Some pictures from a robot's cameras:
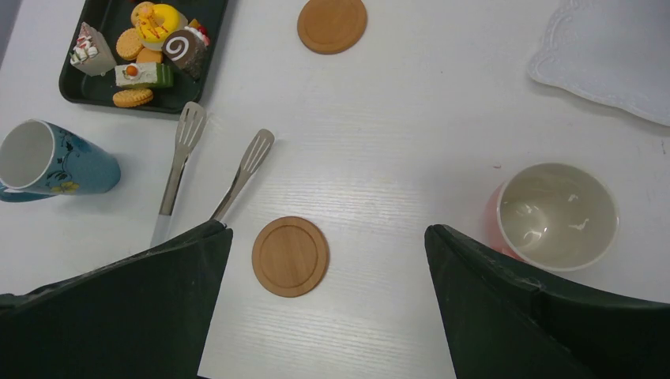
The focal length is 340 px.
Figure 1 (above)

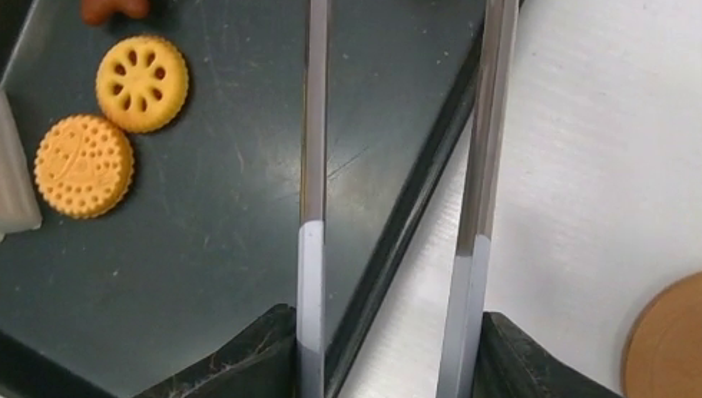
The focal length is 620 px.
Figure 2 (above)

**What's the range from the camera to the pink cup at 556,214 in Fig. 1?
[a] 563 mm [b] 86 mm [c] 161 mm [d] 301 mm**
[d] 301 mm

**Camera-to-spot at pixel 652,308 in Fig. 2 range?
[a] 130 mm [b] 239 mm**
[b] 239 mm

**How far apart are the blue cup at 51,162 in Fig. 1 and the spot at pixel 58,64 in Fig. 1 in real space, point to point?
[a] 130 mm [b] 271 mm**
[b] 271 mm

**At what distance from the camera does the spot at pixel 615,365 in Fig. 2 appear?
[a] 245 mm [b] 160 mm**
[a] 245 mm

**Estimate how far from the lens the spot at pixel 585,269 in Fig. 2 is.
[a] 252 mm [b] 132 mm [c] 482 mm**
[a] 252 mm

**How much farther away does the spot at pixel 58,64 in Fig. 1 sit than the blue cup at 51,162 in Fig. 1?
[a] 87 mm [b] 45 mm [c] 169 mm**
[c] 169 mm

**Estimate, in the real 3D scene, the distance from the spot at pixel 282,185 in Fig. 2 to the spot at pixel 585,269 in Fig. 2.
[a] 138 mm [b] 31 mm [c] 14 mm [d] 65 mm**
[a] 138 mm

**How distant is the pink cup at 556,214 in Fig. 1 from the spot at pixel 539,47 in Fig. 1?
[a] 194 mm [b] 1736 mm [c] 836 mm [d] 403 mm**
[a] 194 mm

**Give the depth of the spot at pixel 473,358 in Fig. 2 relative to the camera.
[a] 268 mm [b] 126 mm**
[b] 126 mm

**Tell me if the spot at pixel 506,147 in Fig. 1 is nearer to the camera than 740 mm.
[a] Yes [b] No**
[a] Yes

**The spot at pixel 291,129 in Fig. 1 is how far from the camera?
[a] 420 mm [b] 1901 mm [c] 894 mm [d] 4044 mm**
[a] 420 mm

